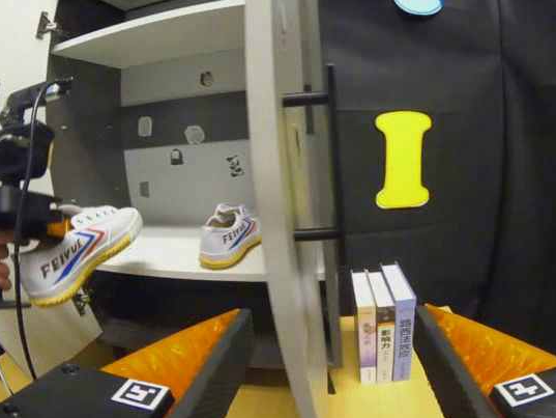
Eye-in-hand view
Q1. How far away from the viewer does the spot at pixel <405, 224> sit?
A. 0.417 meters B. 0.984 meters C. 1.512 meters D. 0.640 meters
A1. B.

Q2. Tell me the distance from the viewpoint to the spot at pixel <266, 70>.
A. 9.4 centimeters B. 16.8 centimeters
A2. B.

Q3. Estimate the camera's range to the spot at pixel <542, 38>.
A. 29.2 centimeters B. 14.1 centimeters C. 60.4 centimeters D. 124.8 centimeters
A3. C.

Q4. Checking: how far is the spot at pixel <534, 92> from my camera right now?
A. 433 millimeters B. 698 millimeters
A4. B.

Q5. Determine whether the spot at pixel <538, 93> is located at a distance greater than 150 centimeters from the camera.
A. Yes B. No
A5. B.

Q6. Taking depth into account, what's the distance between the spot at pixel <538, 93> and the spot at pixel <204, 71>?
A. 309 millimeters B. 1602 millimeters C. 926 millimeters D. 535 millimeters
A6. C.

